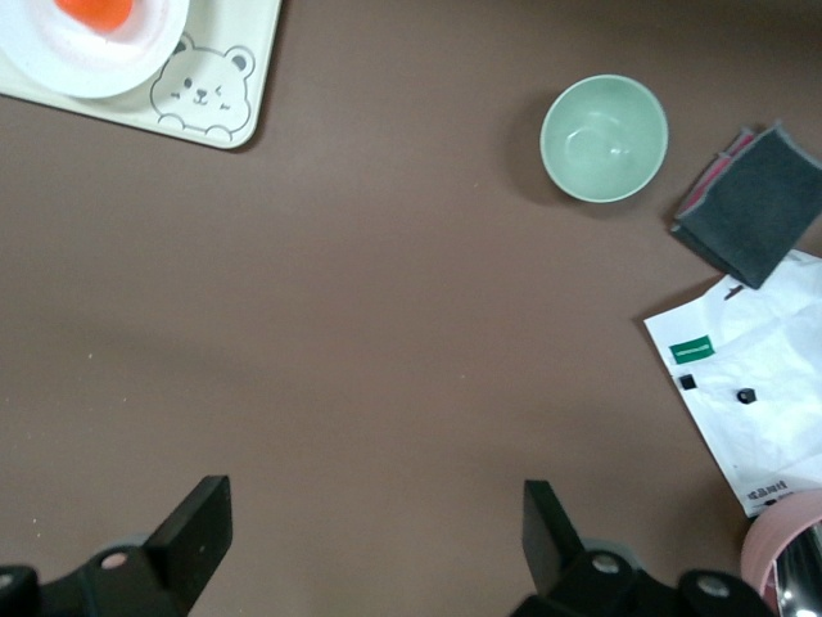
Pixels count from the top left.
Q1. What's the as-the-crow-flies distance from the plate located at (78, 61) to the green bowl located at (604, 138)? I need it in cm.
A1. Approximately 58.6 centimetres

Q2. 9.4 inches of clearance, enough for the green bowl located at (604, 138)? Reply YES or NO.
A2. YES

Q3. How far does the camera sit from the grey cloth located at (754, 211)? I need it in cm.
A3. Approximately 51.6 centimetres

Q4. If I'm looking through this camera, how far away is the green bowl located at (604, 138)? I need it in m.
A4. Approximately 0.520 metres

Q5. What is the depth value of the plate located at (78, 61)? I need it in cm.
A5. Approximately 55.3 centimetres

